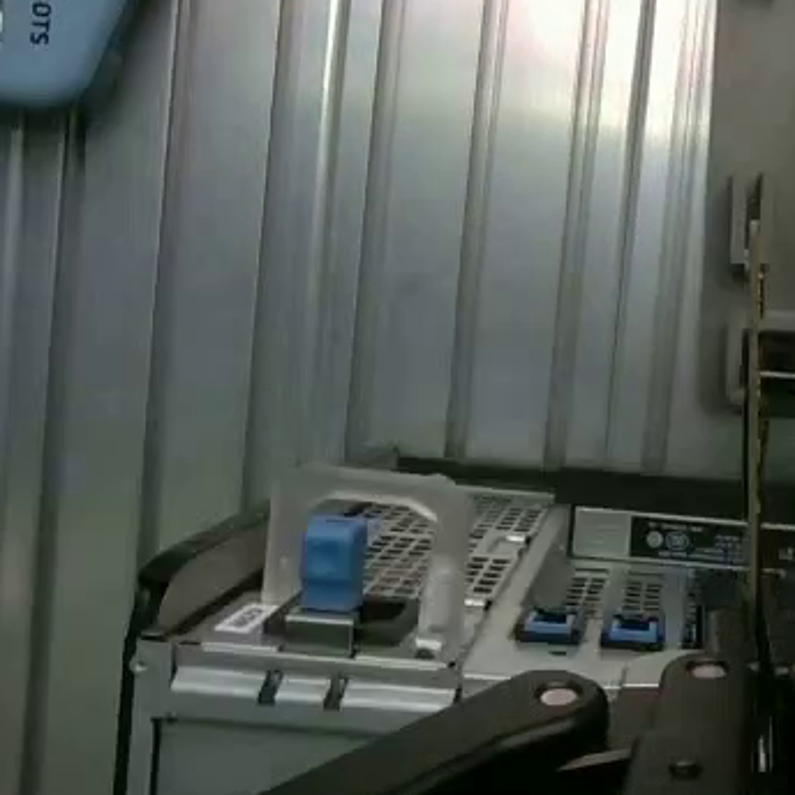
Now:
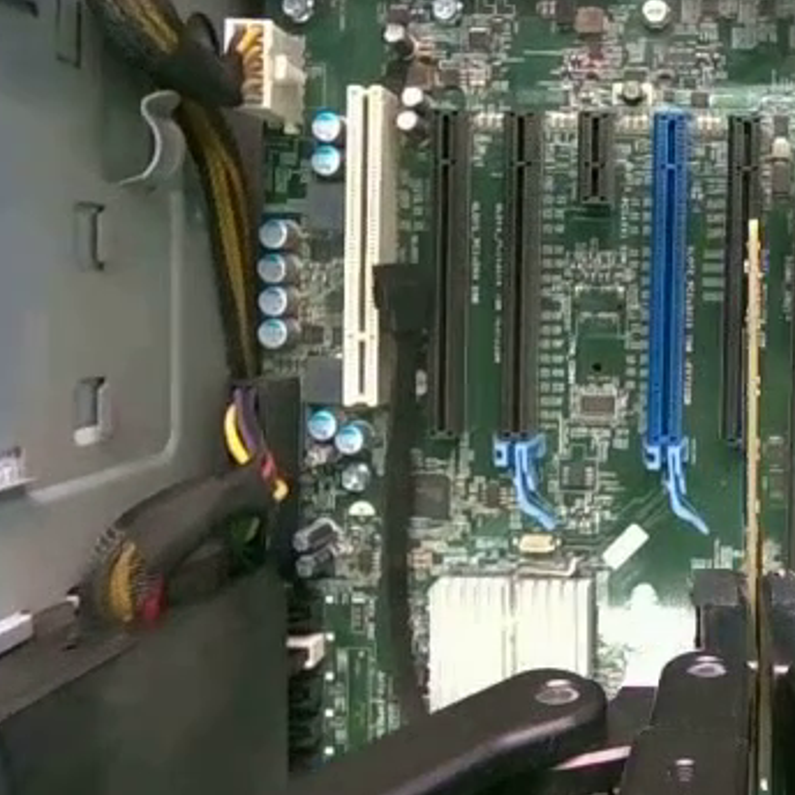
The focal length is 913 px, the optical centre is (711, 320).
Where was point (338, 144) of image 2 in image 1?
hidden
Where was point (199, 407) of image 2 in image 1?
out of view
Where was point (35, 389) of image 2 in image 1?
out of view
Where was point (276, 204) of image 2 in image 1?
hidden
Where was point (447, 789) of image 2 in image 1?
on the gripper
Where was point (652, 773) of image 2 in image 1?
on the gripper
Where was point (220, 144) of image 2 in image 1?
hidden
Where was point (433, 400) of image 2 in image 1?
out of view
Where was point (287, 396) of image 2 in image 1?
out of view
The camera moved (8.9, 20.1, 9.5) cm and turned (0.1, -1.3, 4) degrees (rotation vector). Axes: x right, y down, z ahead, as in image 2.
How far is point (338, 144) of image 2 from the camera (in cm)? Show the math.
In image 1: hidden, so can't triangulate
Depth by eye ~ 25.2 cm
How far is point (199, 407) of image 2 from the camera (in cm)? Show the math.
In image 1: out of view, so can't triangulate
Depth by eye ~ 24.2 cm
